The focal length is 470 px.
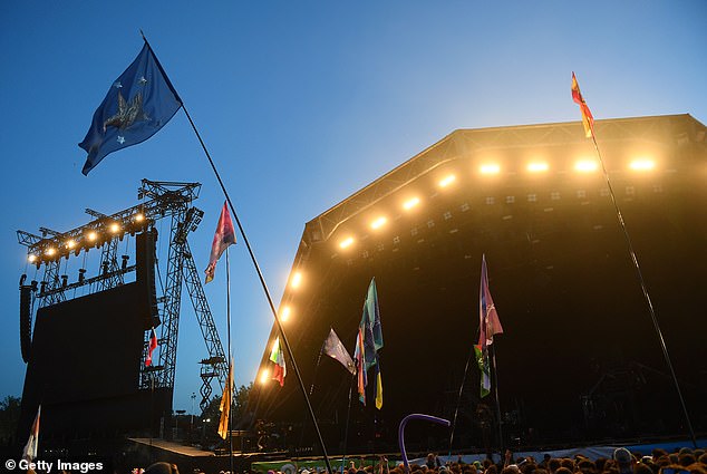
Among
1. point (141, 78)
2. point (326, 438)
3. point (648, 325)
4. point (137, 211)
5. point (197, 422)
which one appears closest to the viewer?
point (141, 78)

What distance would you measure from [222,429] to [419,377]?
554 inches

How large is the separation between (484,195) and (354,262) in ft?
29.7

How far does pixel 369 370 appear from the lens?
29797 mm

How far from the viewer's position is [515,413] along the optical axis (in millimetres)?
24750

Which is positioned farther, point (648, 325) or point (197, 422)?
point (197, 422)

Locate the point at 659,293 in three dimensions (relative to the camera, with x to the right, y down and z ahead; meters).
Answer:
(14.32, 2.66, 21.86)

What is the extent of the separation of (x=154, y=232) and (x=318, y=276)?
15.1 metres

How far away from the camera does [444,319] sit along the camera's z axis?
2536 centimetres

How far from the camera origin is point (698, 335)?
22359 millimetres

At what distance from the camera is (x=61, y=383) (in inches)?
1427

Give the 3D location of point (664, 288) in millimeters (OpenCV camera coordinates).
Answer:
(14426, 2383, 21703)

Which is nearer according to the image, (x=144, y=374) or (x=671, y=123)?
(x=671, y=123)

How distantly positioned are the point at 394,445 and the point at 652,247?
17081 millimetres

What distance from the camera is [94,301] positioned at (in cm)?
3750

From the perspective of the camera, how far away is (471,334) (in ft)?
80.3

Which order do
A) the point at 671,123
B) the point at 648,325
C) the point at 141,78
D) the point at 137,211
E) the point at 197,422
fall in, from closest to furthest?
the point at 141,78
the point at 671,123
the point at 648,325
the point at 137,211
the point at 197,422

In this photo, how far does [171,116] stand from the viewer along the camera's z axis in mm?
8203

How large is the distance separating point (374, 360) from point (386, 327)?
15751mm

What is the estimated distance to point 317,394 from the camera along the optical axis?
3547 centimetres

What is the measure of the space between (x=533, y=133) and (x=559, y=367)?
42.1ft

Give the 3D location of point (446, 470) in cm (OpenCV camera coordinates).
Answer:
(131, 329, 660)

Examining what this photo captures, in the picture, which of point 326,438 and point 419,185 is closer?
point 419,185
